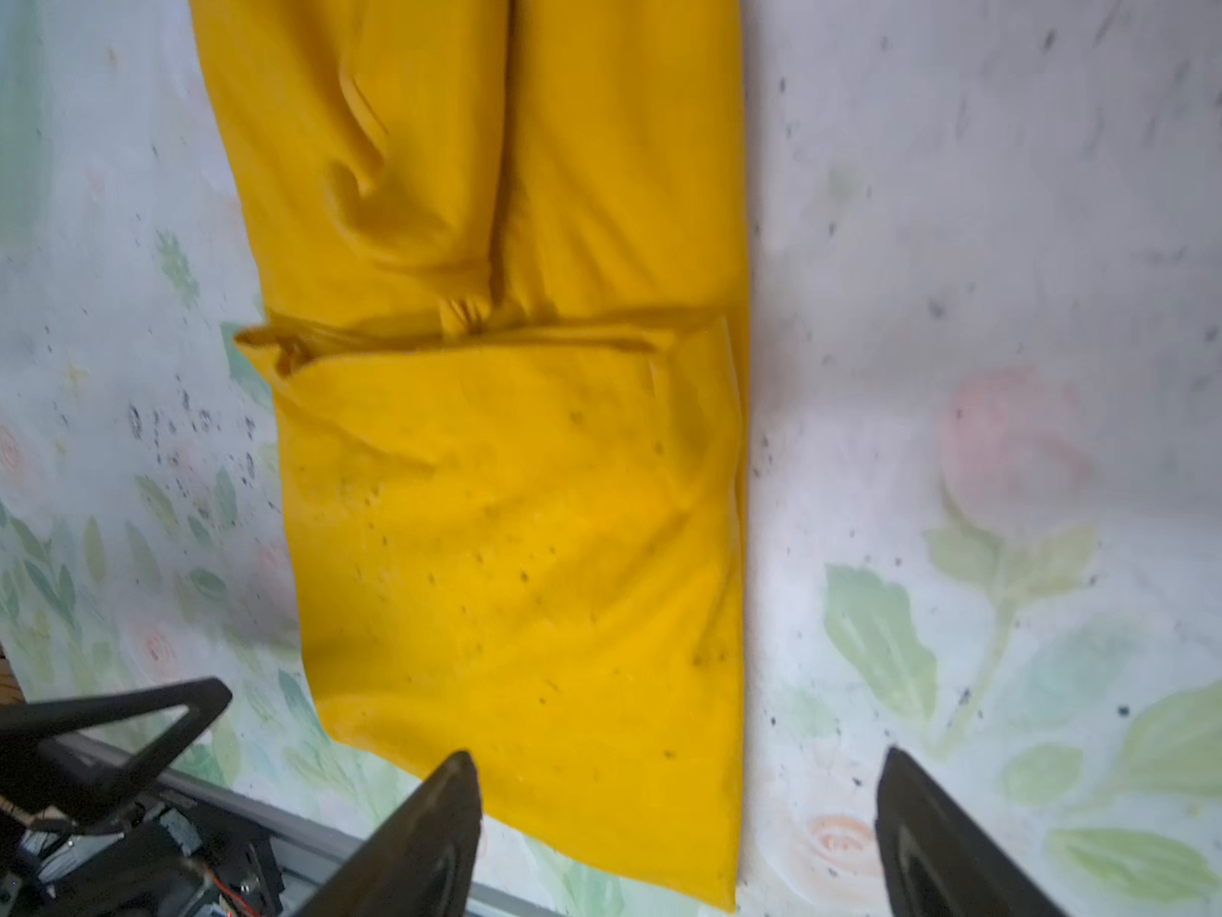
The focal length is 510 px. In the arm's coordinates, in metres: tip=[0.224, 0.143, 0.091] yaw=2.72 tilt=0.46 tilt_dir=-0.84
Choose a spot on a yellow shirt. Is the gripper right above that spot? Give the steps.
Yellow shirt: pixel (484, 157)
Going straight down, the gripper lands at: (776, 577)
Error right in the image ≈ -0.087 m
Error up in the image ≈ 0.119 m
Image right, in the arm's axes = (cos(yaw), sin(yaw)) = (cos(2.72), sin(2.72)) = (-0.912, 0.409)
Image up, in the arm's axes = (-sin(yaw), cos(yaw)) = (-0.409, -0.912)
Move = error right × image right + error up × image up = -0.087 × (-0.912, 0.409) + 0.119 × (-0.409, -0.912) = (0.031, -0.144) m
Target = tip + move = (0.224, 0.143) + (0.031, -0.144) = (0.255, -0.001) m
Length of the move = √(0.031² + (-0.144)²) = 0.147 m
Lined up (within 0.02 m)? 0.147 ≥ 0.02, so no
